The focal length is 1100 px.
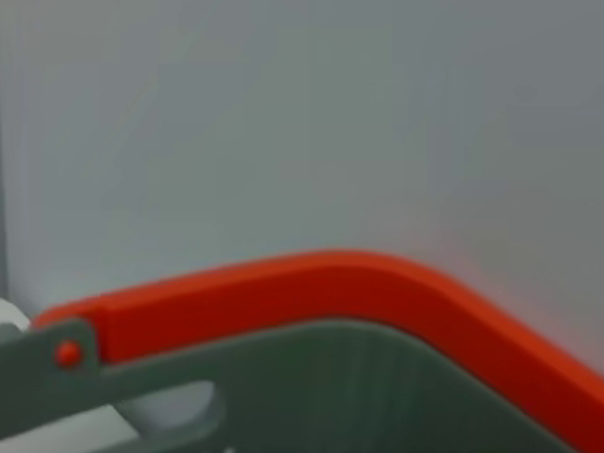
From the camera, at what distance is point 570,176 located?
0.330 meters

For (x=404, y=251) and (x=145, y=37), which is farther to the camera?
(x=145, y=37)

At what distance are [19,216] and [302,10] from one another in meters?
0.296

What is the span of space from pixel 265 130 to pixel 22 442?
219mm

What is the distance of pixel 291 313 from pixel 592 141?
0.378ft

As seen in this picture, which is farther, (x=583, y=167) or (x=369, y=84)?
(x=369, y=84)

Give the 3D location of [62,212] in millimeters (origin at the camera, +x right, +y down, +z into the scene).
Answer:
(-128, -7, 593)

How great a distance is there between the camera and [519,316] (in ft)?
1.178

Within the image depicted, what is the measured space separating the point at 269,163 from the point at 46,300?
9.85 inches

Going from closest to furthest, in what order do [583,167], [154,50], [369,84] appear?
[583,167] < [369,84] < [154,50]

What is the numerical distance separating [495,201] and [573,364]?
0.057 meters

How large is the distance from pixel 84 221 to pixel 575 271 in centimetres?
31.0

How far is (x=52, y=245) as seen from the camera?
0.616m

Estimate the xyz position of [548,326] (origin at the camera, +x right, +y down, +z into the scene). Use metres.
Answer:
(0.078, 0.032, 0.351)

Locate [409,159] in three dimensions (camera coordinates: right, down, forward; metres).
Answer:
(0.037, -0.023, 0.380)

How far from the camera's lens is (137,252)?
1.789 ft

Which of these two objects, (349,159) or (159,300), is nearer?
(159,300)

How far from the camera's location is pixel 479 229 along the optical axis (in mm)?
364

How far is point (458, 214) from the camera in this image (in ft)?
1.208

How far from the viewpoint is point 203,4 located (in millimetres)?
444

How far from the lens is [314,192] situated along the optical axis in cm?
42.4

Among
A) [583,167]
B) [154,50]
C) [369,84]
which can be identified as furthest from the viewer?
[154,50]

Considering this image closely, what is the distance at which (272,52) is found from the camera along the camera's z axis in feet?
1.377
